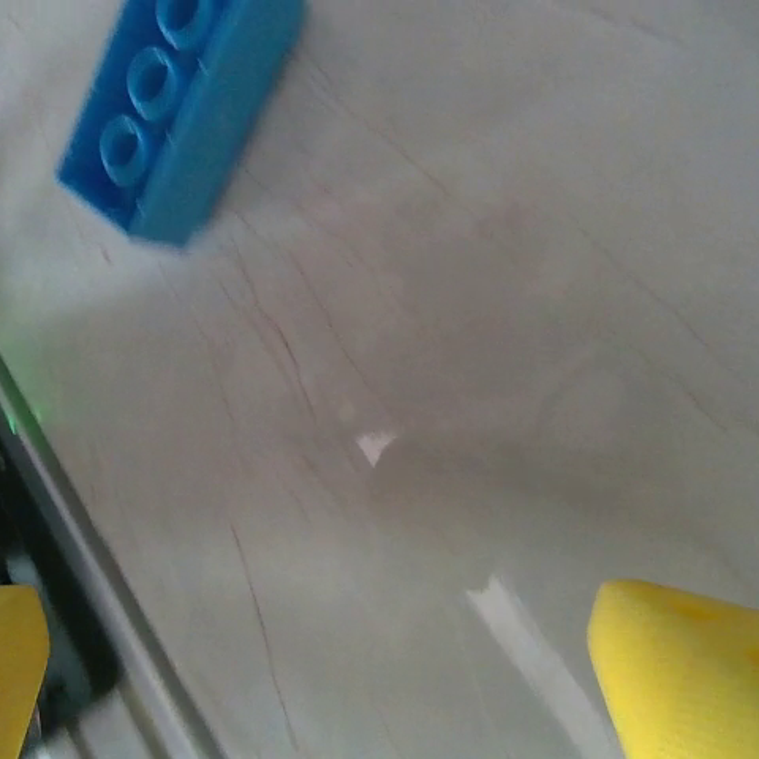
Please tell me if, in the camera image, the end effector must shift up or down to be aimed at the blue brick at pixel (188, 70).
Up.
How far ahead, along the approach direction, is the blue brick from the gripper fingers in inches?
3.3 inches.
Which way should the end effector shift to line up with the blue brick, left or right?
Left.
